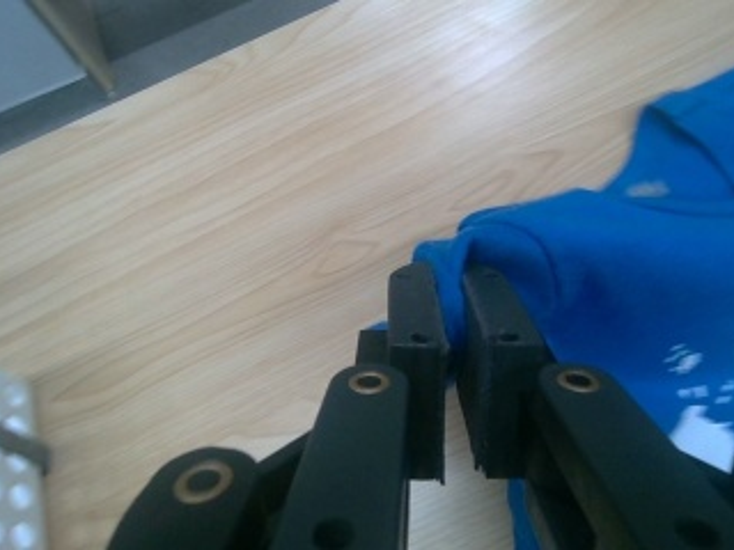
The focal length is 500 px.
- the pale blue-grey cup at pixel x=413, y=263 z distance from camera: can't see any pale blue-grey cup
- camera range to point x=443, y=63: 11.0 inches
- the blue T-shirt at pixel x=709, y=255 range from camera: 7.0 inches
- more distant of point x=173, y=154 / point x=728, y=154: point x=173, y=154
